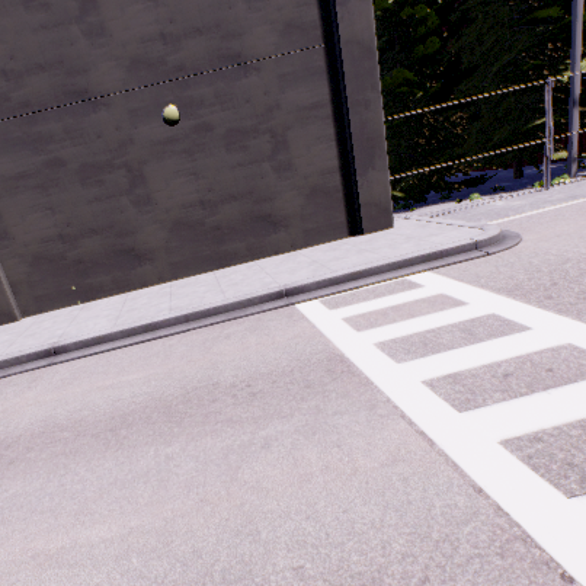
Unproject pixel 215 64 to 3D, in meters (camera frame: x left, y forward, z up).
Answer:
(2.05, 12.45, 5.69)

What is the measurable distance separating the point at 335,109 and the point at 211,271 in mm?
5421

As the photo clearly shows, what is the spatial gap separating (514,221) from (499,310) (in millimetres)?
6624

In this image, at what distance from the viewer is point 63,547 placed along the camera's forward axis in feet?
12.1

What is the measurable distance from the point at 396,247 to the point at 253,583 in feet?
31.2

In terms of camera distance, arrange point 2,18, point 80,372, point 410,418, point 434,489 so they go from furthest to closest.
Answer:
1. point 2,18
2. point 80,372
3. point 410,418
4. point 434,489

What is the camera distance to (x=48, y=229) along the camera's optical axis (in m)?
12.1

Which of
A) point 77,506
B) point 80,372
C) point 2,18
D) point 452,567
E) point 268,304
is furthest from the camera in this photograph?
point 2,18

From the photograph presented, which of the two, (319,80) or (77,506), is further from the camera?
(319,80)

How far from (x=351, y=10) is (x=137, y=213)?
24.0 feet

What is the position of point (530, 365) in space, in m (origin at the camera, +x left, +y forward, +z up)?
(-2.66, 5.66, -0.87)

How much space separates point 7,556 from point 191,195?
10.5 metres

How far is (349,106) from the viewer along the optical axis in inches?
523

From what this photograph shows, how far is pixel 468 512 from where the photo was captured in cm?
357

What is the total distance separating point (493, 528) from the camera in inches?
133

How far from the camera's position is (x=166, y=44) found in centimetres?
1206

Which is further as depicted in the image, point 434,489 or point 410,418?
point 410,418

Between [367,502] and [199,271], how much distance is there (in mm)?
10424

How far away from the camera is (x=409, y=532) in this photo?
3.43m

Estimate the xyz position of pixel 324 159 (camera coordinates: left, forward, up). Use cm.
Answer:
(-77, 1364, 359)

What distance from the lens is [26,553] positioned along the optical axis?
3.68 m

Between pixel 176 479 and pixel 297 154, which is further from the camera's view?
pixel 297 154

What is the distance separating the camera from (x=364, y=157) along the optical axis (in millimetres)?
13664
